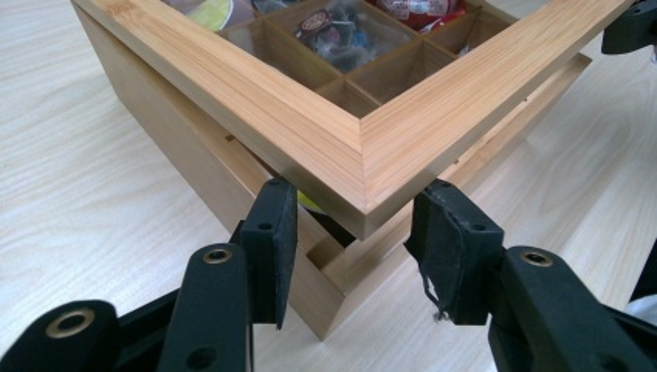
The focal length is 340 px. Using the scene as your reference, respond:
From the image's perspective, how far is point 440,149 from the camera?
0.088 m

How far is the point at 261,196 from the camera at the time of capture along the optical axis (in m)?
0.088

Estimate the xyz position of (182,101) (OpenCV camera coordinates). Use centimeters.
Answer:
(-6.5, -3.7, 14.9)

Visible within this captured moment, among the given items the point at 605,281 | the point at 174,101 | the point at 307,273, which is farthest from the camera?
the point at 605,281

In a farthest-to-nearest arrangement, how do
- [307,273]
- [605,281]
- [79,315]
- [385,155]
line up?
[605,281] > [307,273] > [385,155] > [79,315]

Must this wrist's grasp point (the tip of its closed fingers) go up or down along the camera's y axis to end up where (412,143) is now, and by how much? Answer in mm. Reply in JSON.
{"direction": "up", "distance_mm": 18}

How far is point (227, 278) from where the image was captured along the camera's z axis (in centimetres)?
6.3

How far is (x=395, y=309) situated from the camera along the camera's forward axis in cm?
18.2

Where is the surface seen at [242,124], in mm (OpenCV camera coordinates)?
(-25, -18, 99)

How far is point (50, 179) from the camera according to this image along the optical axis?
20.5 centimetres

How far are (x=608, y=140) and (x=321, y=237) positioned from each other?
1.004ft

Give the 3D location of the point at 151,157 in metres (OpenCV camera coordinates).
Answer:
(-0.117, -0.019, 0.222)

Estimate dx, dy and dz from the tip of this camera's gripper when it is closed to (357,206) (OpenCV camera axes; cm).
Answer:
(-0.4, -0.2, -3.5)

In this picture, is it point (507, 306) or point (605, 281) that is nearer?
point (507, 306)

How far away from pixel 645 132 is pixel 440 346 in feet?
0.928

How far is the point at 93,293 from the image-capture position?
0.555ft

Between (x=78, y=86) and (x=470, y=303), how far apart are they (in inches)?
11.94

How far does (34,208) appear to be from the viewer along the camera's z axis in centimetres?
19.3

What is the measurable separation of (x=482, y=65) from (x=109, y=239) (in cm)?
20.3

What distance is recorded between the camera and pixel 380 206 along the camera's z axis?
0.079m

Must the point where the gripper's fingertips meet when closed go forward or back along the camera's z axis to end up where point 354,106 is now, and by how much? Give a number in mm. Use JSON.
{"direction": "forward", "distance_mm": 64}

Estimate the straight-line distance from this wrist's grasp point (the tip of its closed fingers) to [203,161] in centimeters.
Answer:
8.4

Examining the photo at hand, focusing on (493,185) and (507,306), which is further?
(493,185)

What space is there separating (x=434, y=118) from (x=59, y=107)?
0.269 metres

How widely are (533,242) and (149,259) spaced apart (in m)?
0.233

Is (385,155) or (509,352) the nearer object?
(509,352)

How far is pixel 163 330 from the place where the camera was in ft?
0.212
